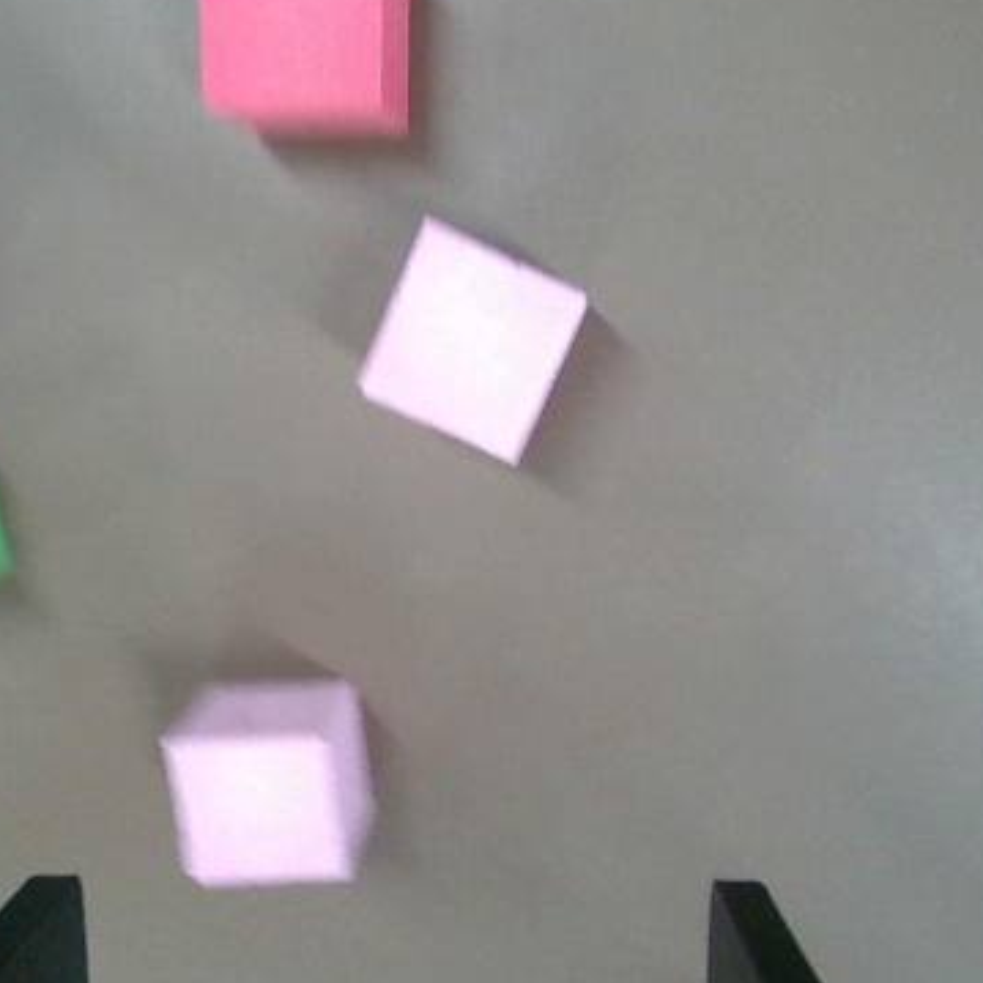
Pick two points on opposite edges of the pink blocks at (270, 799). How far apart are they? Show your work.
True size: about 8.4 cm
Endpoints: (259, 684), (279, 883)
Size in pixels = sqrt((279 - 259)^2 + (883 - 684)^2) = 200 px
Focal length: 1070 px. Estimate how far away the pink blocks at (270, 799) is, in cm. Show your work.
Distance from the camera = focal length * true size / size in pixels = 1070 * 8.4 / 200 = 44.9 cm
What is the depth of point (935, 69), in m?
0.384
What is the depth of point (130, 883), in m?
0.497
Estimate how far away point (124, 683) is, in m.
0.473
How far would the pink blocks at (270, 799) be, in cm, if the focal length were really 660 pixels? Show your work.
Distance from the camera = focal length * true size / size in pixels = 660 * 8.4 / 200 = 27.7 cm
